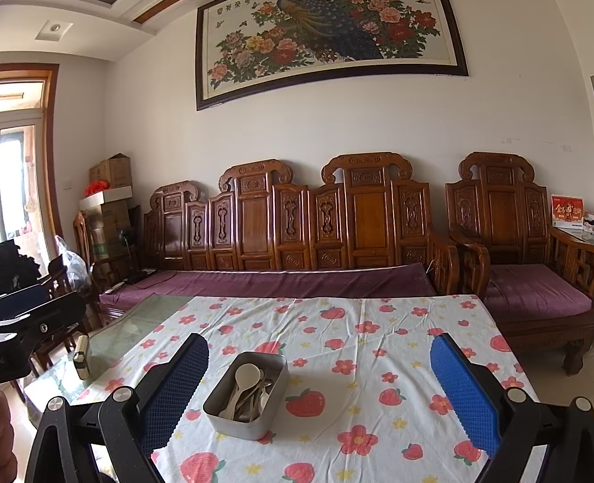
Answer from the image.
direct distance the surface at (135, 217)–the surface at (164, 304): 1.4 m
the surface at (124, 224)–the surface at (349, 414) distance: 2.2 m
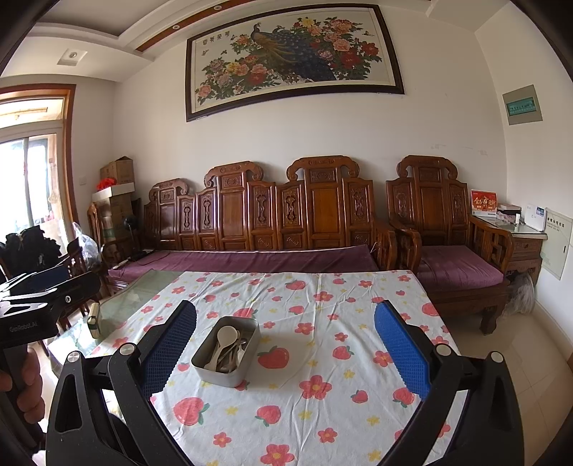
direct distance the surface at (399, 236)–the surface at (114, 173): 2.5 m
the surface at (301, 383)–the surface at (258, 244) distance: 1.3 m
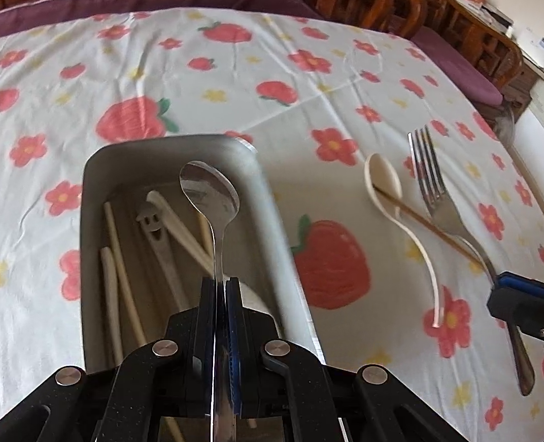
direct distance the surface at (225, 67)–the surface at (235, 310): 0.3 m
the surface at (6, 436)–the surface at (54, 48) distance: 0.5 m
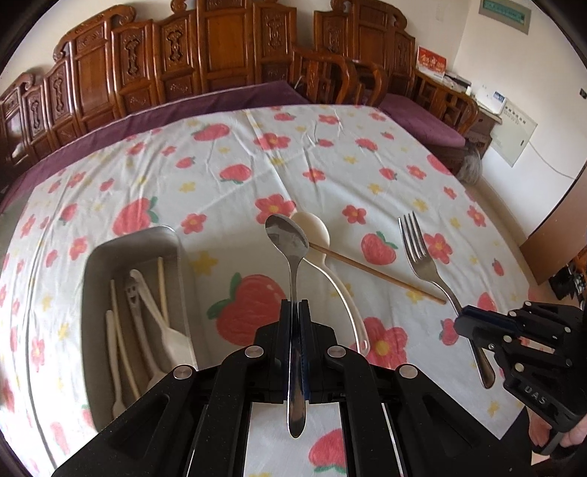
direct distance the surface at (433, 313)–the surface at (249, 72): 1.2 m
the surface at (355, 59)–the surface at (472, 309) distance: 0.9 m
